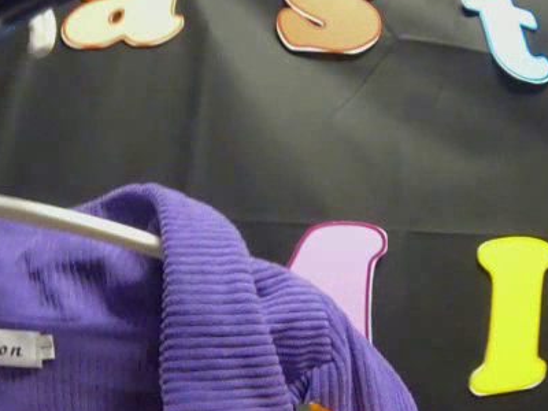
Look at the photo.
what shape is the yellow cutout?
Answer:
it's shaped like a capital letter i, with wider ends and a narrower middle.
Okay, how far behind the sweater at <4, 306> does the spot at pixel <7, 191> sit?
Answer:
Around 484 mm.
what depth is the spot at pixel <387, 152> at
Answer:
Around 692 mm.
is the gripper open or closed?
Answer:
can't tell, since the gripper's jaws aren't clearly visible in this photo.
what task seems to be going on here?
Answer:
it looks like something to do with handling a piece of clothing on a hanger, though the exact task isn't clear.
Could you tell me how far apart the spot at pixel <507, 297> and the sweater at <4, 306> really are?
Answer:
Around 714 mm.
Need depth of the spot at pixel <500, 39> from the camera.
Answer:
Around 765 mm.
